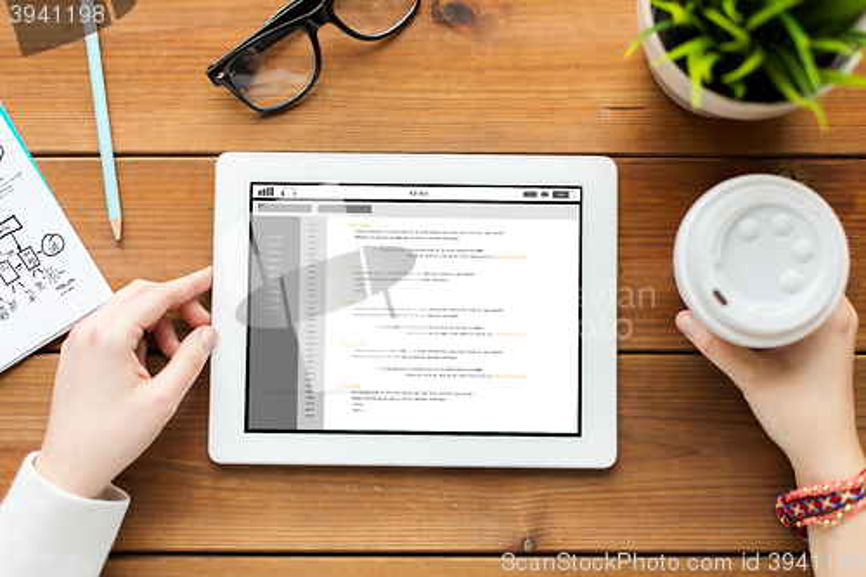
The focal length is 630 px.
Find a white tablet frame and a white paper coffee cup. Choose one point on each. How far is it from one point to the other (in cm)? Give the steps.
White tablet frame: at (416, 444), depth ~ 37.1 cm
White paper coffee cup: at (761, 260), depth ~ 32.4 cm
Offset in the image plane ~ 20.8 cm
Depth offset = 37.1 - 32.4 = 4.7 cm
Total distance = sqrt(offset in the image plane**2 + depth offset**2) = sqrt(20.8**2 + 4.7**2) = 21.3 cm
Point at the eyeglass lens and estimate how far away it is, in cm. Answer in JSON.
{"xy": [274, 68], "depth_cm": 38.4}
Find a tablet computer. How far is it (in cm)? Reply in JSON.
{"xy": [414, 309], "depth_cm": 37.0}
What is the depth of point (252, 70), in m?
0.382
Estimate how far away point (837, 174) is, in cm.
38.4
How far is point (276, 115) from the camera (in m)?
0.389
